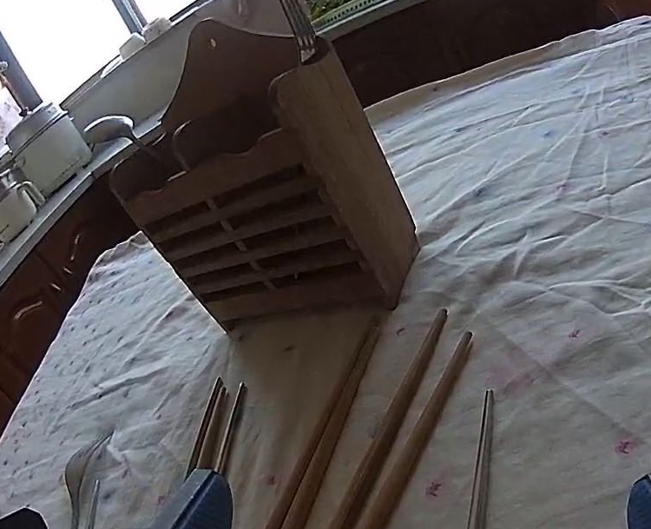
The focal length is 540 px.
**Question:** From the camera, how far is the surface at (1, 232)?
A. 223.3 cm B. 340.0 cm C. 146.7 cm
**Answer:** C.

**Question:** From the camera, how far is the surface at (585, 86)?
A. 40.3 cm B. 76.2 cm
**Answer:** A.

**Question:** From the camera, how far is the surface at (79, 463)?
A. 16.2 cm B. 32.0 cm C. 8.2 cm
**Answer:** B.

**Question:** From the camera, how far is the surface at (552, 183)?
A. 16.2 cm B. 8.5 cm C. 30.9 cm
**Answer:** C.

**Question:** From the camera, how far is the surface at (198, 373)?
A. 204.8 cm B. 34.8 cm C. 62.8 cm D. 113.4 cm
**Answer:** B.

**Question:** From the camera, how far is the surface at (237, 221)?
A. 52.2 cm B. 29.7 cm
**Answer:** B.

